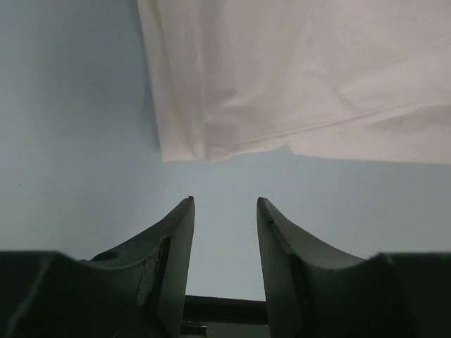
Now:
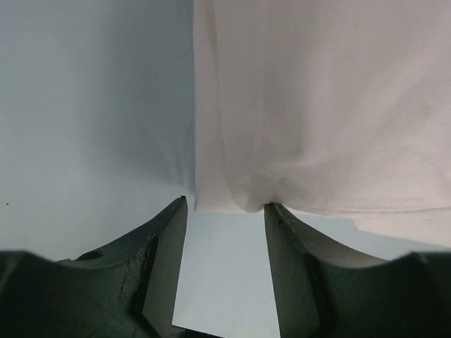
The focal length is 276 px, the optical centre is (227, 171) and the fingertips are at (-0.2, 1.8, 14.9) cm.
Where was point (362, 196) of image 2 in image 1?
[288, 120]
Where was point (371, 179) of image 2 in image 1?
[290, 105]
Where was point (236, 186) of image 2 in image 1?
[192, 136]
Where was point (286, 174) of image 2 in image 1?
[227, 114]
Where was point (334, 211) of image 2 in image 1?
[271, 138]
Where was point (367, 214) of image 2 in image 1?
[296, 134]
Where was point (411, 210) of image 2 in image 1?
[325, 124]
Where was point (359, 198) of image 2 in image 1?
[286, 123]
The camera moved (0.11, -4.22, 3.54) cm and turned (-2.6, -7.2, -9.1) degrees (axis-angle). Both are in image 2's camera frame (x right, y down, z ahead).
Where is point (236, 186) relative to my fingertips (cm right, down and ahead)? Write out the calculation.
Match in image 1: (192, 136)
Lens distortion: small
Without the rotation = (192, 136) rotated by (2.6, 7.2, 9.1) degrees = (234, 121)
Disparity in y = 121 - 186 = -65 px
Pixels from centre = 121 - 171 = -50 px
Depth = (focal length * move down - pixels from centre * move ahead) / disparity = (276 * (-4.22) - (-50) * 3.54) / (-65) = (-1164.72 - (-177)) / (-65) = -987.72 / (-65) = 15.2 cm
Right of the camera = (x - centre x) * depth / focal length = (236 - 227) * 15.2 / 276 = 0.5 cm
Down from the camera = (y - centre y) * depth / focal length = (186 - 171) * 15.2 / 276 = 0.8 cm
Offset = (right, down, depth) - fingertips = (0.5, 0.8, 15.2) - (-0.2, 1.8, 14.9) = (0.7, -1.0, 0.3) cm
Would the fingertips close on that exact spot? maybe
